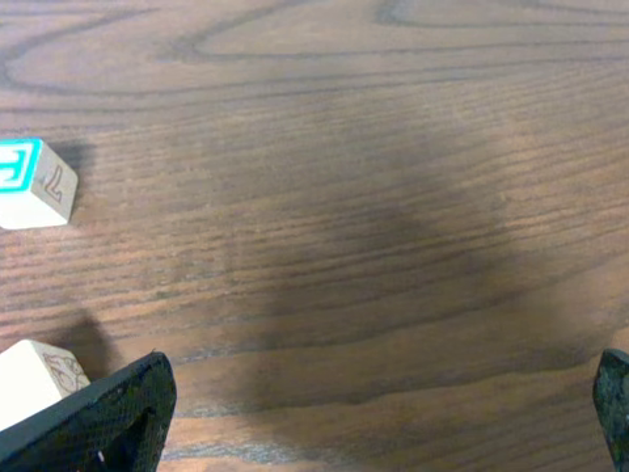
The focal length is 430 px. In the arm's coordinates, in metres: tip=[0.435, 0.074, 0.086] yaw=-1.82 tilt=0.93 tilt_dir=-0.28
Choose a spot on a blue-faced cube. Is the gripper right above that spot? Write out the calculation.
Blue-faced cube: at (13, 184)
Where the gripper would land: (366, 426)
Error right in the image ≈ -0.154 m
Error up in the image ≈ 0.091 m
Image right, in the arm's axes = (cos(yaw), sin(yaw)) = (cos(-1.82), sin(-1.82)) = (-0.247, -0.969)
Image up, in the arm's axes = (-sin(yaw), cos(yaw)) = (0.969, -0.247)
Move = error right × image right + error up × image up = -0.154 × (-0.247, -0.969) + 0.091 × (0.969, -0.247) = (0.126, 0.127) m
New position = tip + move = (0.435, 0.074) + (0.126, 0.127) = (0.561, 0.201) m
Length of the move = √(0.126² + 0.127²) = 0.179 m
Lined up (within 0.02 m)? 0.179 ≥ 0.02, so no
